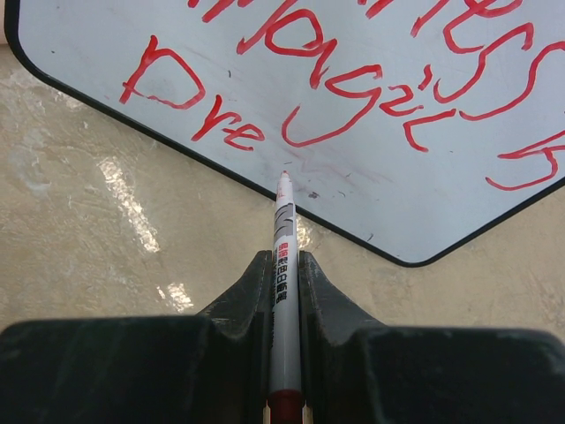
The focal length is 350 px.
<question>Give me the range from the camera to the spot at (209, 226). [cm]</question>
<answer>24.4 centimetres</answer>
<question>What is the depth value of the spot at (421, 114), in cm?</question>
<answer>18.0 centimetres</answer>
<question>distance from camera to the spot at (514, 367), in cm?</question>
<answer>3.1 centimetres</answer>
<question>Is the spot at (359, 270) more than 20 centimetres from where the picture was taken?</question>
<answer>Yes</answer>
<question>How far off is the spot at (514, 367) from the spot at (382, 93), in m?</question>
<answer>0.163 metres</answer>
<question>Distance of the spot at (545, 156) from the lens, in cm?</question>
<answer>19.5 centimetres</answer>
